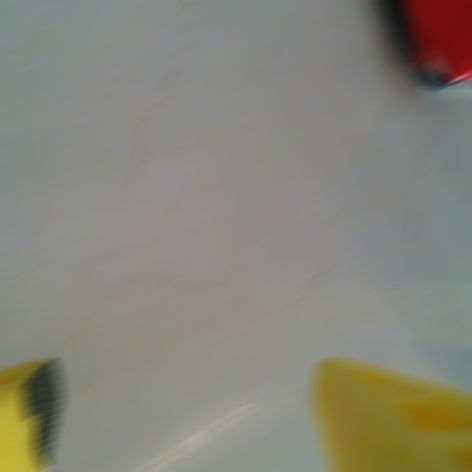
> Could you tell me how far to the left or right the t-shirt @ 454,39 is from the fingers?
224 mm to the right.
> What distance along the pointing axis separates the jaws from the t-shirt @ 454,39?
289 mm.
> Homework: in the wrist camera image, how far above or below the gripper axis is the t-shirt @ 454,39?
81 mm up.
